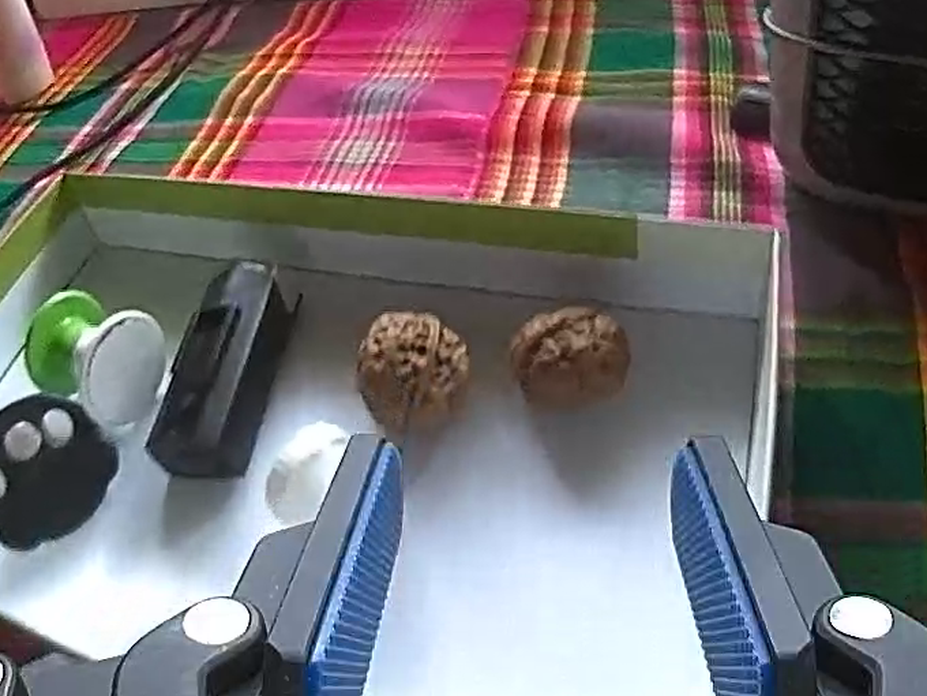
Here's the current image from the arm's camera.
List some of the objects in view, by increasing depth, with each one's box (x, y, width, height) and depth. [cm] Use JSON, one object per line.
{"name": "brown walnut", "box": [356, 311, 114, 123], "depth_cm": 20.1}
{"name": "brown walnut", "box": [510, 306, 121, 103], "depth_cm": 20.3}
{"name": "black plastic holder", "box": [147, 261, 150, 218], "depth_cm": 21.1}
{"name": "green and white knob", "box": [25, 289, 144, 140], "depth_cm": 21.2}

